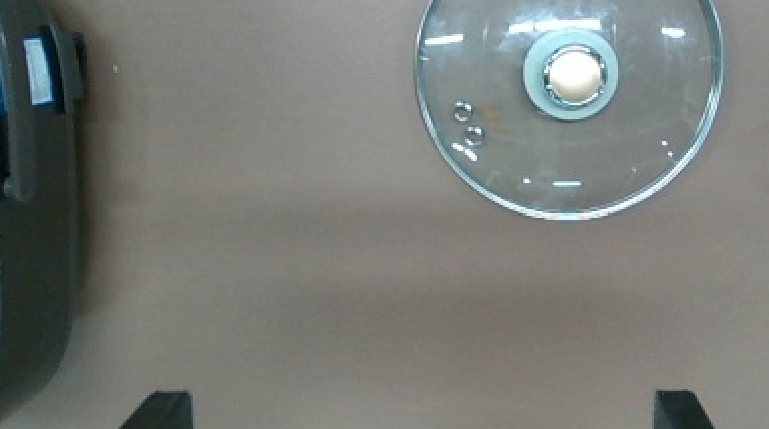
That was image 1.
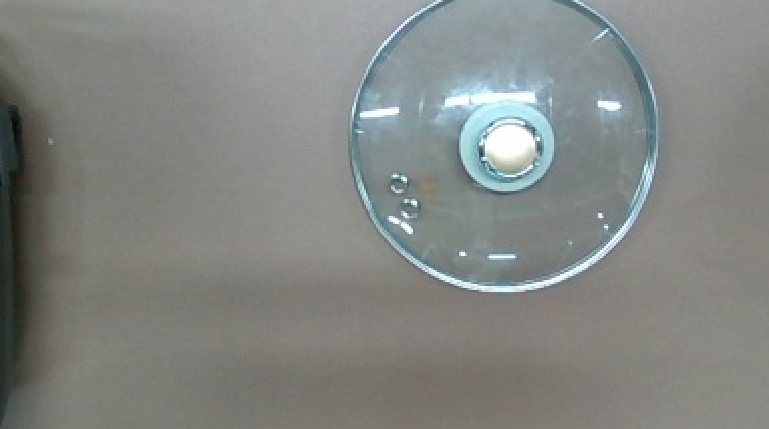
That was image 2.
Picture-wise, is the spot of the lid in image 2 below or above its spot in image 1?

below

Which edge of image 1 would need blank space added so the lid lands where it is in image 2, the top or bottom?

top

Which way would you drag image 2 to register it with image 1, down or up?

up

